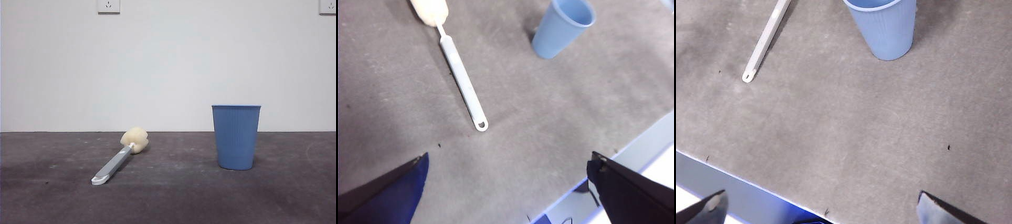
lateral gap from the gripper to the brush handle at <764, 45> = 95 millimeters left
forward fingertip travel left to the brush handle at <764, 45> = 351 millimeters
